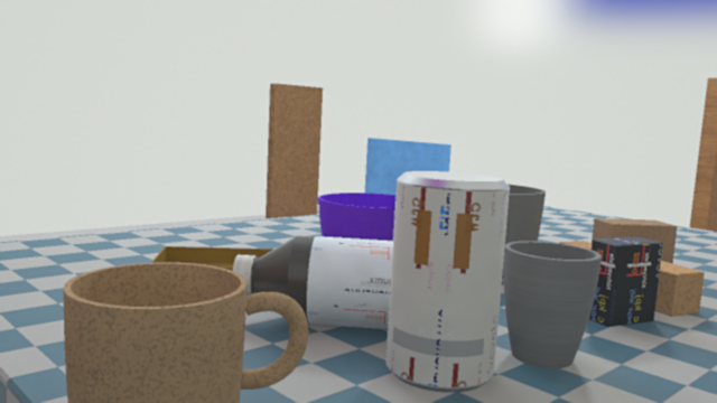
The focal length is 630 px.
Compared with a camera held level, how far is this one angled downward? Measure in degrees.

8

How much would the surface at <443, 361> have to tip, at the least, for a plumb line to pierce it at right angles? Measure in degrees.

90

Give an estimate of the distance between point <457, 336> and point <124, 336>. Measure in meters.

0.179

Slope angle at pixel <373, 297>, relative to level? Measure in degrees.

88

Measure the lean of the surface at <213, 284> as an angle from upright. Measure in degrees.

0

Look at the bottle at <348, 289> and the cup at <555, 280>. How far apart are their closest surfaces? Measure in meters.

0.049

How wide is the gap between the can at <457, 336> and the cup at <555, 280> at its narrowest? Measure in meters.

0.019

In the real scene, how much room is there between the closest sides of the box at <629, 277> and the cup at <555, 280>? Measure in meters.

0.071

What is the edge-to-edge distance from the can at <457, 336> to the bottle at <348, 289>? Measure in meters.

0.014

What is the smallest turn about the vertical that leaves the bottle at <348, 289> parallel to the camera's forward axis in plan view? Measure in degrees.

87

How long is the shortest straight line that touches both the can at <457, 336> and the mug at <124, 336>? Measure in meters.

0.062

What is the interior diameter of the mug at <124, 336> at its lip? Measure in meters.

0.078

